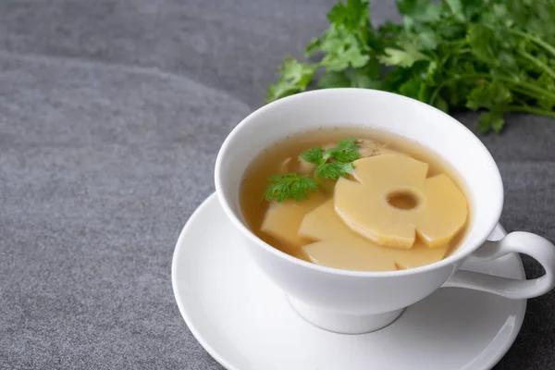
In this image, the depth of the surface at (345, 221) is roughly 37.3 cm.
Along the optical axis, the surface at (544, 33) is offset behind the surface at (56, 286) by 8.8 cm.
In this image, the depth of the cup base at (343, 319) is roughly 37.5 cm.
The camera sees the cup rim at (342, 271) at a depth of 33.6 cm.
